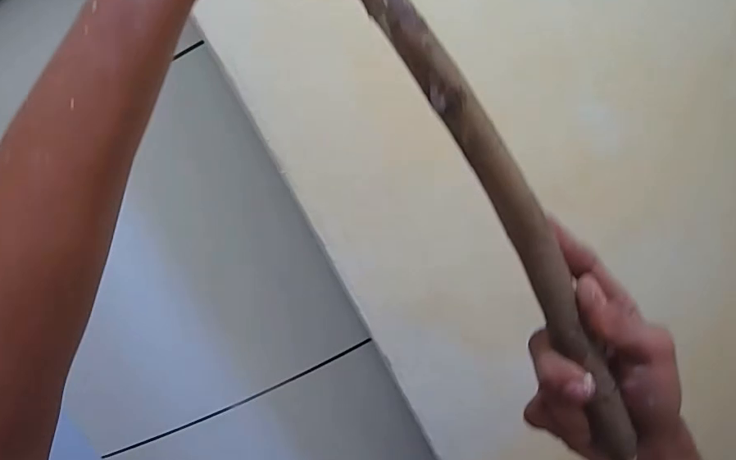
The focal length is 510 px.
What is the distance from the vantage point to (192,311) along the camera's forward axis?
545 millimetres

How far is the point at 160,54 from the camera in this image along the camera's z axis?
7.54 inches

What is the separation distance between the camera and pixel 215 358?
566 millimetres

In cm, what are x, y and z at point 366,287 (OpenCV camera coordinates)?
(0.0, 5.4, 48.2)

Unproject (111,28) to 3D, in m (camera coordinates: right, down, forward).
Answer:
(-0.101, -0.081, 0.173)

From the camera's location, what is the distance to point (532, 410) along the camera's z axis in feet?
0.85

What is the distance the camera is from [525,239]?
0.774ft

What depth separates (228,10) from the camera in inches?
15.90

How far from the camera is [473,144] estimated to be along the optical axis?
9.24 inches

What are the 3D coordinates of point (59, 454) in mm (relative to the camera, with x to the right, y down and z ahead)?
(-396, 327, 550)

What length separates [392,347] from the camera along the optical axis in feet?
1.64

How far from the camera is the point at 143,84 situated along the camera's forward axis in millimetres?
189
